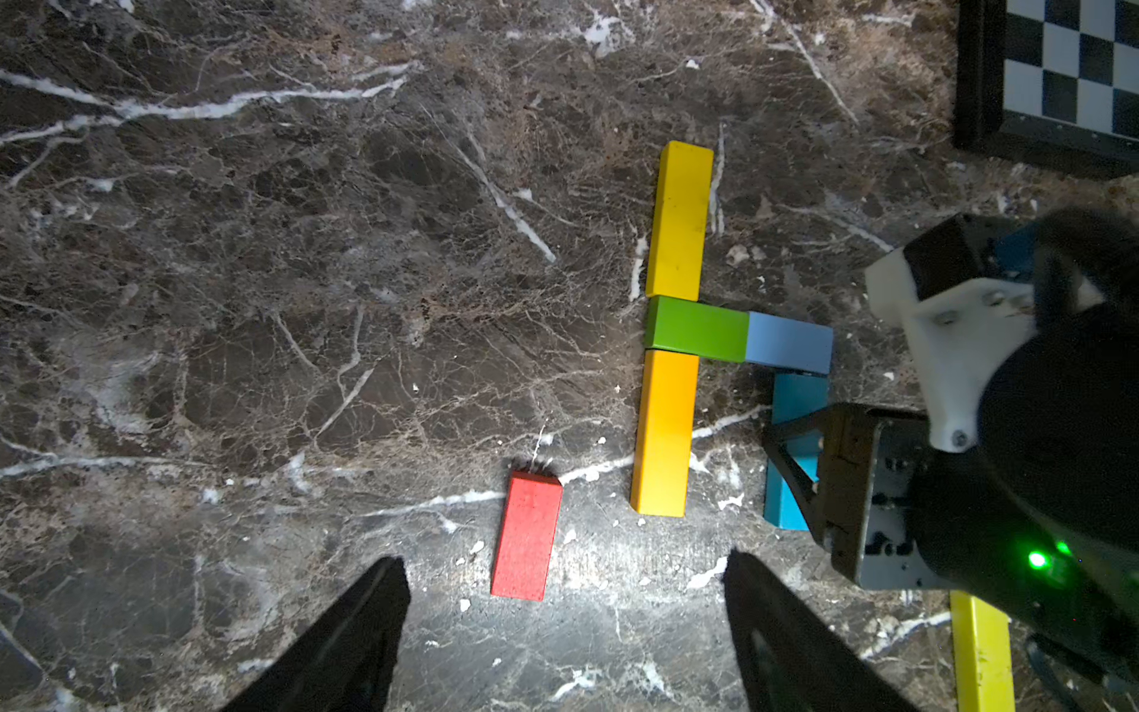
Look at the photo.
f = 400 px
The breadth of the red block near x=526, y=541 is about 31 millimetres.
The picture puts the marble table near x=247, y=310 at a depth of 218 millimetres.
